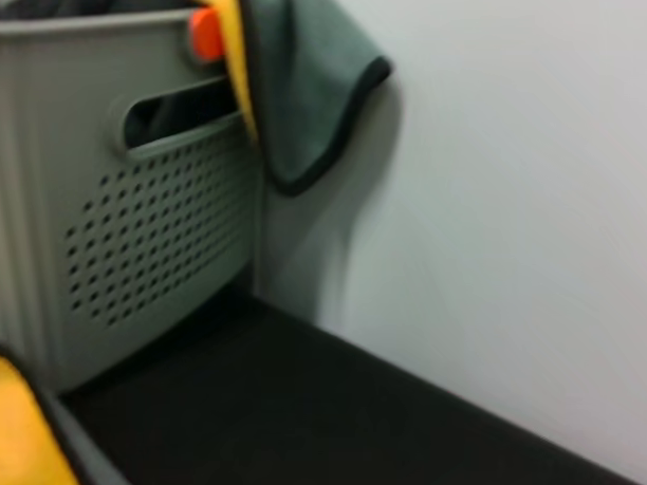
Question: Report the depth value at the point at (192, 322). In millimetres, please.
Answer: 420 millimeters.

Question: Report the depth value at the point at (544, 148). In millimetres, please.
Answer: 326 millimeters.

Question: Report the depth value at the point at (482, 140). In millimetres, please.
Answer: 348 millimeters.

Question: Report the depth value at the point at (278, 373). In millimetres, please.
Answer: 379 millimeters.

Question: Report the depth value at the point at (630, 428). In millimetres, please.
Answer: 345 millimeters.

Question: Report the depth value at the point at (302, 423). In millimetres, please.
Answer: 345 millimeters.

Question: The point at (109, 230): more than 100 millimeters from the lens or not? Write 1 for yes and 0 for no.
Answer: 1

